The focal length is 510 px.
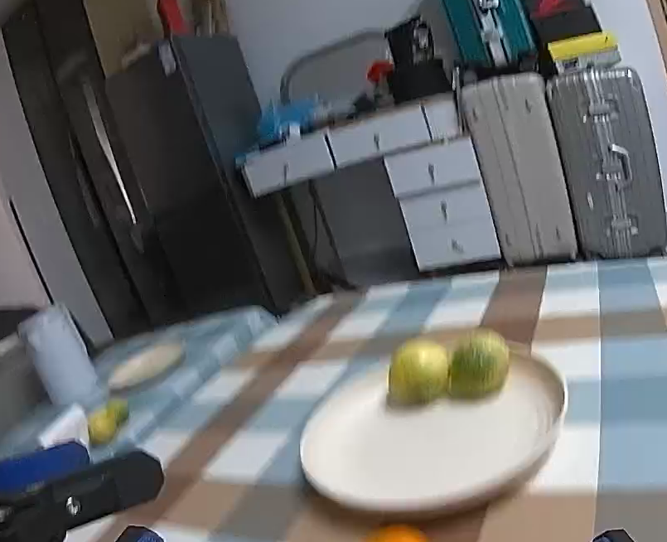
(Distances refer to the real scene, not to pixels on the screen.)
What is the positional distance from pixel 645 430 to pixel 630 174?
1797 mm

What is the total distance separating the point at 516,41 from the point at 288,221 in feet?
4.474

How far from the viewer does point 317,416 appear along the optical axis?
40.4 centimetres

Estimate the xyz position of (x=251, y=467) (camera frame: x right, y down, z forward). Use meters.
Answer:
(-0.073, 0.167, 0.412)

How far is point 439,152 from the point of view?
2.033m

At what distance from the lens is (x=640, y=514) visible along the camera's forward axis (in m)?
0.223

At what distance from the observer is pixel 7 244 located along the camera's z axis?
9.881 feet

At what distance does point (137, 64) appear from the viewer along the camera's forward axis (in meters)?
2.306

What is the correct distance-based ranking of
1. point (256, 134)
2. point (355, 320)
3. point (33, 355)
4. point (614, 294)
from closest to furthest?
point (614, 294), point (355, 320), point (33, 355), point (256, 134)

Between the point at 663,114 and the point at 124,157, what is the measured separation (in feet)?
9.068

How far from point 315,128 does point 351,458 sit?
200.7cm

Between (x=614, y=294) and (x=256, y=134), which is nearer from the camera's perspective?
(x=614, y=294)

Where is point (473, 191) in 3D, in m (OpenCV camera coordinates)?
(0.564, -0.342, 2.036)

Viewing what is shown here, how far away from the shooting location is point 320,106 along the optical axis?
7.797ft

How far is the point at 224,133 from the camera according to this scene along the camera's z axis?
235.8 cm

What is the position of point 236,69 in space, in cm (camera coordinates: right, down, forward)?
(-51.0, -108.0, 250.1)

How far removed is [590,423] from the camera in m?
0.317

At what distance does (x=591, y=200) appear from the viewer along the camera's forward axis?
6.108ft

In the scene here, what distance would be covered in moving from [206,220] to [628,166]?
1906 mm

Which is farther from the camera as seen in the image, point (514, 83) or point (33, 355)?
point (514, 83)

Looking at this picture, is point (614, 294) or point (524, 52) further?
point (524, 52)

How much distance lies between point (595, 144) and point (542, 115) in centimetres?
23.5

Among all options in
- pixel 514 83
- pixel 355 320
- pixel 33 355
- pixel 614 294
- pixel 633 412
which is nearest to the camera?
pixel 633 412
